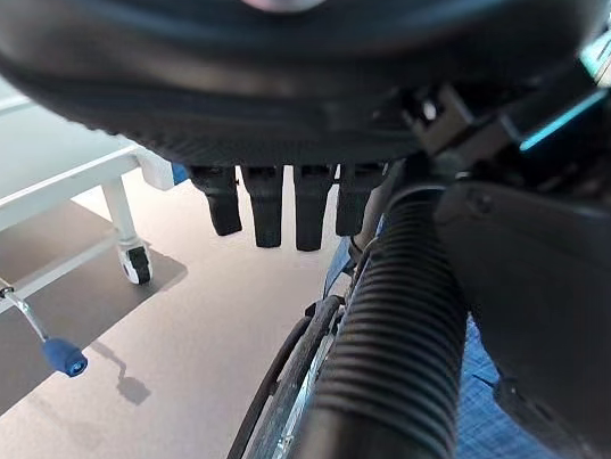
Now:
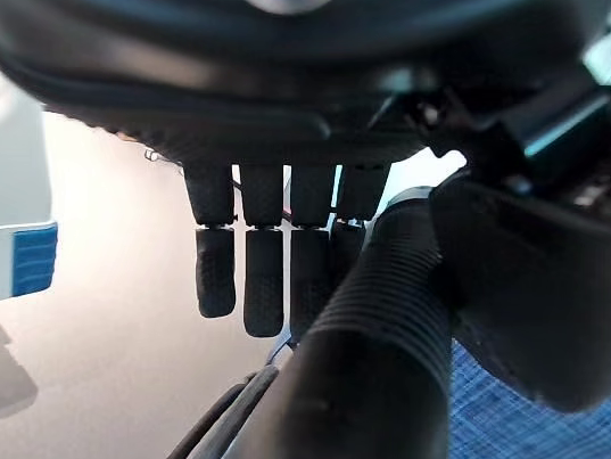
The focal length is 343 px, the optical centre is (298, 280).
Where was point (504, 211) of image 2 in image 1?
on the gripper
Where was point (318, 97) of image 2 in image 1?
on the gripper
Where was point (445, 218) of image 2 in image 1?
on the gripper
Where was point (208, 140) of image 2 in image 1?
on the gripper
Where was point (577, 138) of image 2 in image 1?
on the gripper
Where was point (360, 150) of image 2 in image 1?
on the gripper
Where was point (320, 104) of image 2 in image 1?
on the gripper
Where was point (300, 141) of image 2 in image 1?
on the gripper
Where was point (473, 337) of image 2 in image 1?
on the gripper
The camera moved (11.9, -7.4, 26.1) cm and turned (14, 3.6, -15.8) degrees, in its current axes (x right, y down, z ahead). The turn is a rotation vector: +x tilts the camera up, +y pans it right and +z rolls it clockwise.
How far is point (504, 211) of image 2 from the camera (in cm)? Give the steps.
Match in image 1: it moves with the camera, so can't triangulate
Depth by eye ~ 5.2 cm
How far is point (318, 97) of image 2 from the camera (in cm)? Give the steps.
Match in image 1: it moves with the camera, so can't triangulate
Depth by eye ~ 5.5 cm
